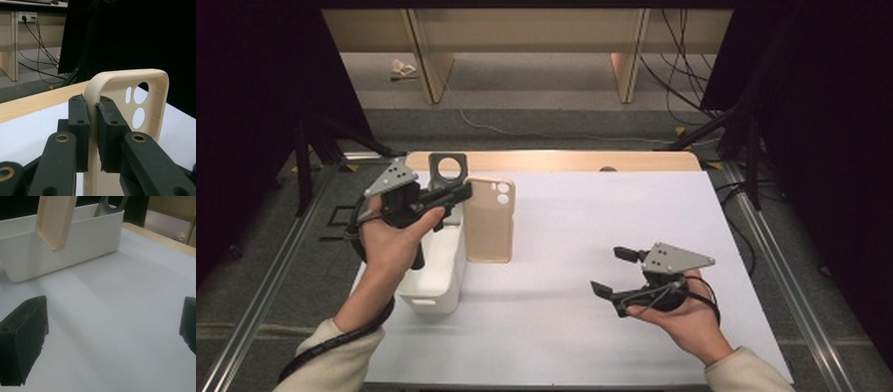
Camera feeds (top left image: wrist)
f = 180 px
[request] Which is farther out, the beige phone case at [148, 101] or point [96, 35]?
[reply] point [96, 35]
[request] Which is farther out, point [25, 35] or point [125, 49]?
[reply] point [25, 35]
[request] Which is farther out, point [111, 120] or point [157, 100]?
[reply] point [157, 100]
[request] Which is farther out, point [104, 52] or point [56, 61]?
[reply] point [56, 61]
[request] Distance, the beige phone case at [148, 101] to point [111, 120] in feet?
[reply] about 0.4 feet
[request] If you stretched a string from point [56, 61] straight to point [125, 49], how long would it be in feet?
[reply] about 3.3 feet
